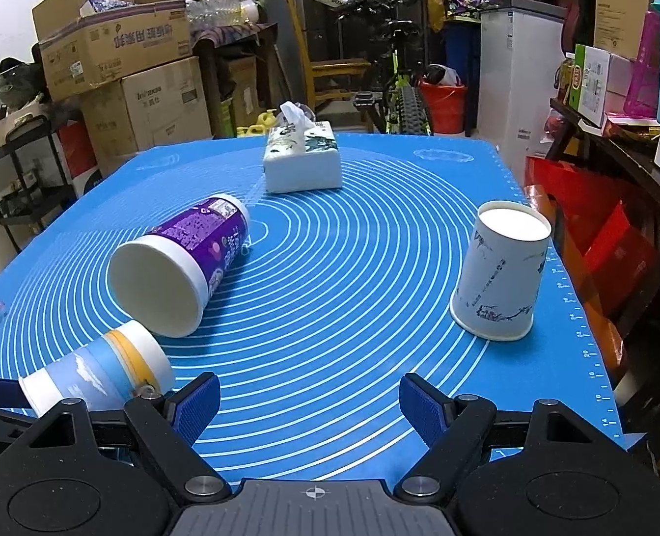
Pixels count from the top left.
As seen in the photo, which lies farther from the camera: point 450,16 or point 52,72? point 450,16
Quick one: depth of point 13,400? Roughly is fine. 154 mm
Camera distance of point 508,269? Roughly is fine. 207 mm
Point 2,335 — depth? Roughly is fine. 262 mm
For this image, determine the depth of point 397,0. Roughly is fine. 1191 mm
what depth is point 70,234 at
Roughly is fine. 411 mm
